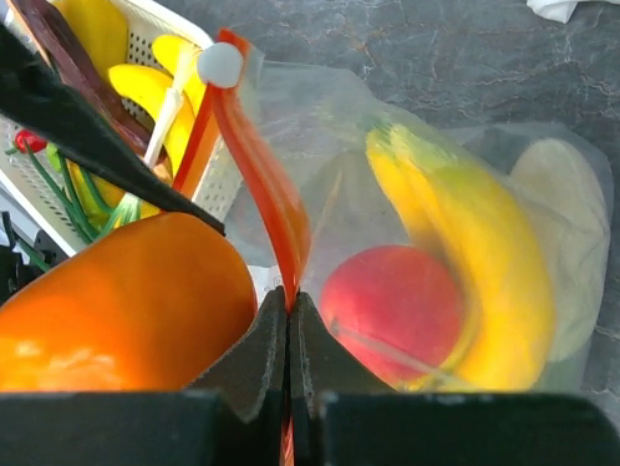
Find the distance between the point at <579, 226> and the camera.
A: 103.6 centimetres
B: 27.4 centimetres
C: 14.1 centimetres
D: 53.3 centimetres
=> B
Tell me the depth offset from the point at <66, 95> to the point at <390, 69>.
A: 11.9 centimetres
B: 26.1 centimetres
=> B
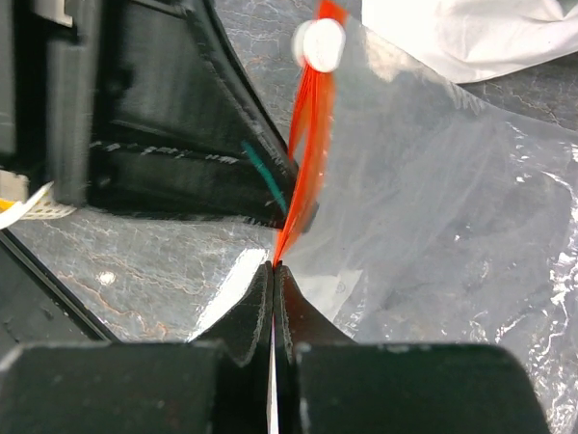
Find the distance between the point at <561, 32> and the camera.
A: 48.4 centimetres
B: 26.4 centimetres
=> B
